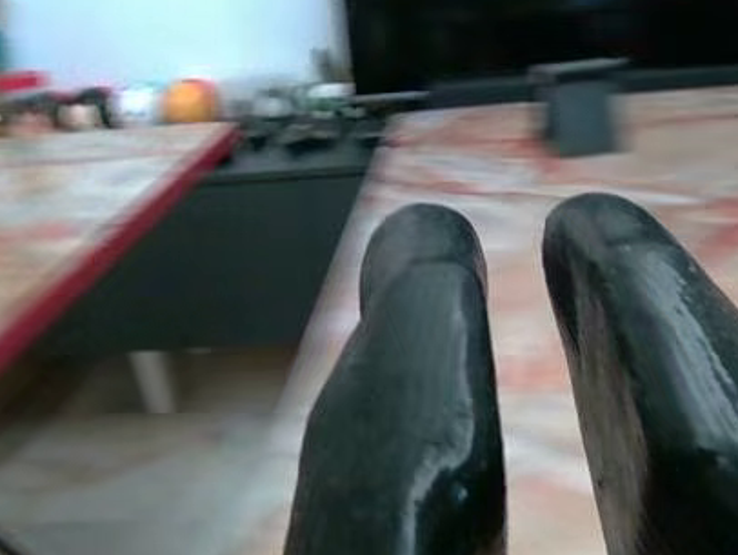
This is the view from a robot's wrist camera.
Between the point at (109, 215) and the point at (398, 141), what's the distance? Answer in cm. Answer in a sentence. The distance from the point at (109, 215) to the point at (398, 141) is 29.2 cm.
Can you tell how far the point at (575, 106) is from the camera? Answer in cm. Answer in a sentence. Looking through the camera, the point at (575, 106) is about 63.2 cm away.
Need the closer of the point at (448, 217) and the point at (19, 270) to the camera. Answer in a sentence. From the camera's viewpoint, the closer of the point at (448, 217) and the point at (19, 270) is the point at (448, 217).
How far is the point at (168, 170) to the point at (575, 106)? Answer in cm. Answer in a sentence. From the point at (168, 170) to the point at (575, 106) it is 41.4 cm.
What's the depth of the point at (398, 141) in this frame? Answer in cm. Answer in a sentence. Along the camera's viewing axis, the point at (398, 141) is 75.7 cm out.
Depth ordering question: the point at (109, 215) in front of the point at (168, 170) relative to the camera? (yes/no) yes
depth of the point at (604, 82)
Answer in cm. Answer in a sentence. Relative to the camera, the point at (604, 82) sits at a depth of 63.0 cm.
